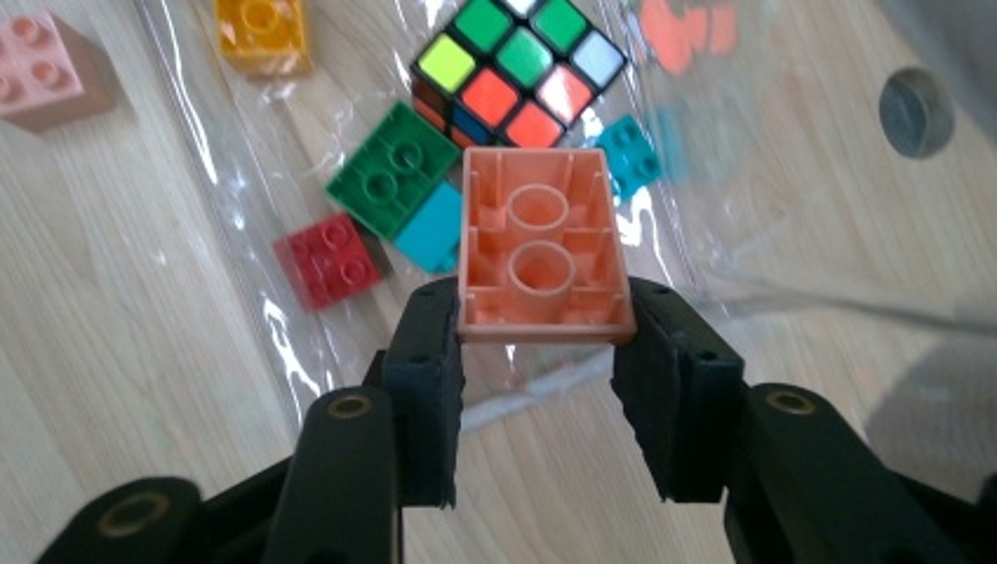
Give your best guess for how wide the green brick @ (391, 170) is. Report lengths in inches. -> Around 1.3 in across.
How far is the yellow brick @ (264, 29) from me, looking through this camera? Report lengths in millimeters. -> About 197 mm.
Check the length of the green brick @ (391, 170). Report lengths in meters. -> Probably 0.046 m.
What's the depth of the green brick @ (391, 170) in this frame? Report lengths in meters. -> The green brick @ (391, 170) sits about 0.205 m away.
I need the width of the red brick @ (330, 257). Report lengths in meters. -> Around 0.033 m, I'd say.
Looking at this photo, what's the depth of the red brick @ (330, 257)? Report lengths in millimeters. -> Looks like 202 mm.
